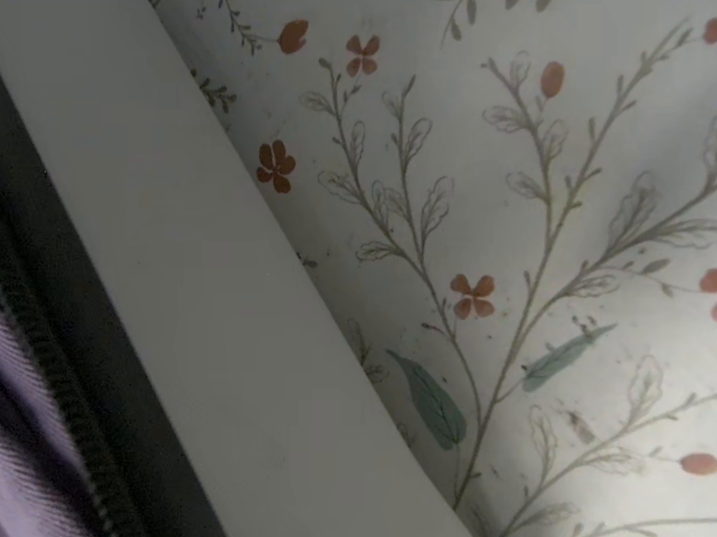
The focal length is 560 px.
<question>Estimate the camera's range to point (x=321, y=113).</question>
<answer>18.4 centimetres.</answer>
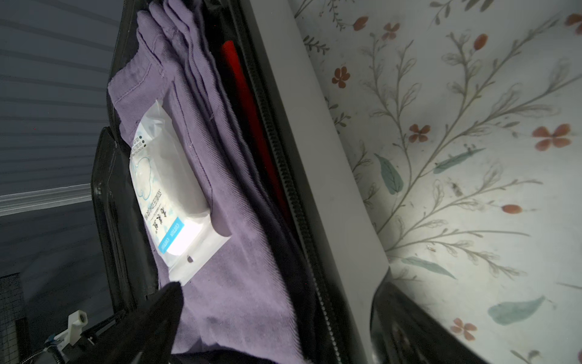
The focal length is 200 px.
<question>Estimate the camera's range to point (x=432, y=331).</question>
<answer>6.7 centimetres.</answer>
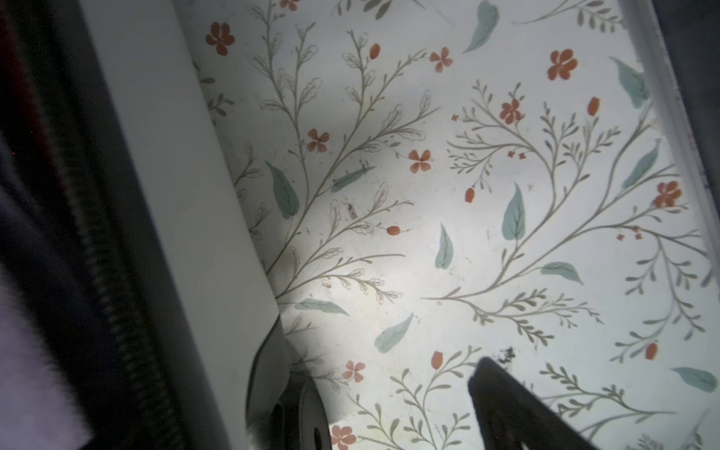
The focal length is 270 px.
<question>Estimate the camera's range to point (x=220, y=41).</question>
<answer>15.2 centimetres.</answer>
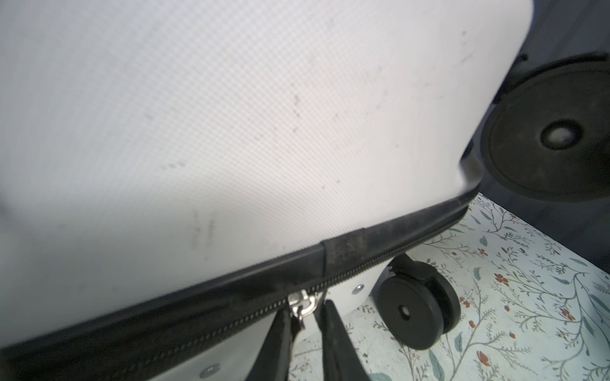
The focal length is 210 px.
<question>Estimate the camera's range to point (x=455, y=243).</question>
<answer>33.8 centimetres.</answer>
